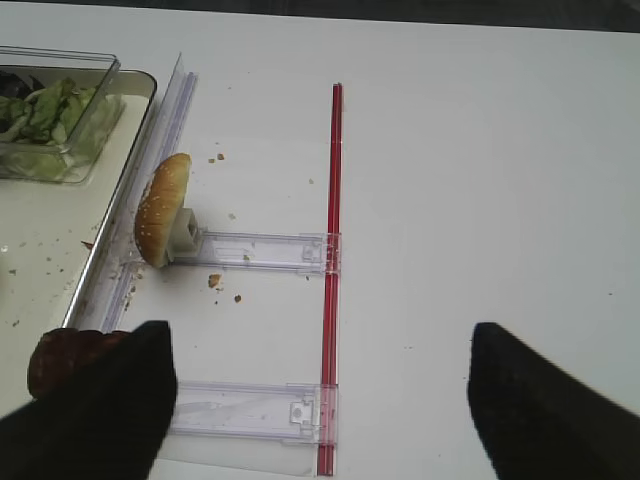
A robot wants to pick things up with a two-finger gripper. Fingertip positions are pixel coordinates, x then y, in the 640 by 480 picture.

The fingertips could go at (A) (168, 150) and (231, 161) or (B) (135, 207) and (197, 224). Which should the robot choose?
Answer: B

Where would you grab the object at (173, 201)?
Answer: [[134, 204], [202, 218]]

